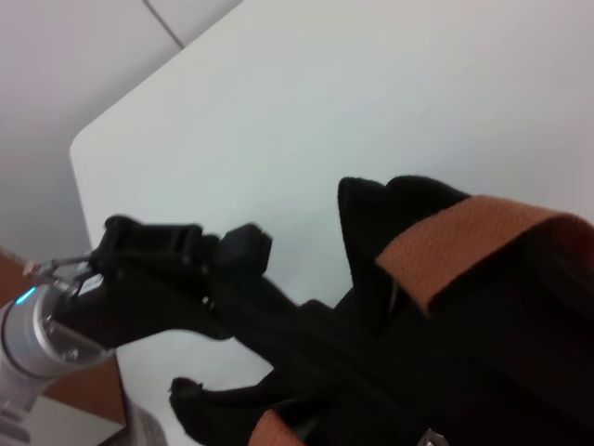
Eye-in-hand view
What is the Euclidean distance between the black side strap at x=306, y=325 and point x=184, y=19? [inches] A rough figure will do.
23
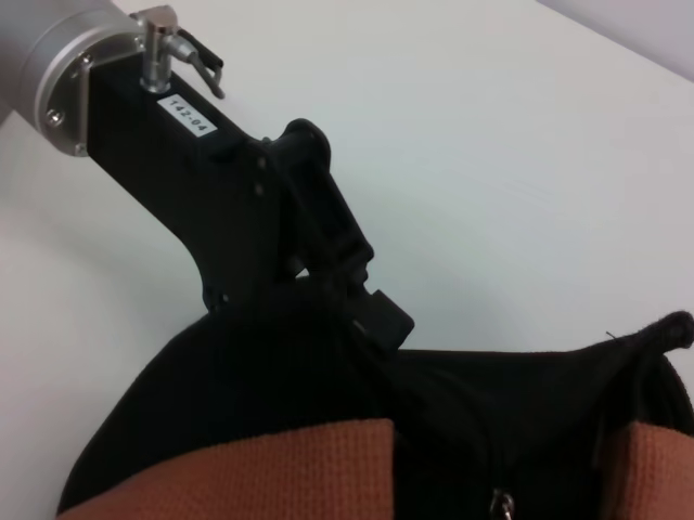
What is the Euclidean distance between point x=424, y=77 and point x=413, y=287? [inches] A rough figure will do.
8
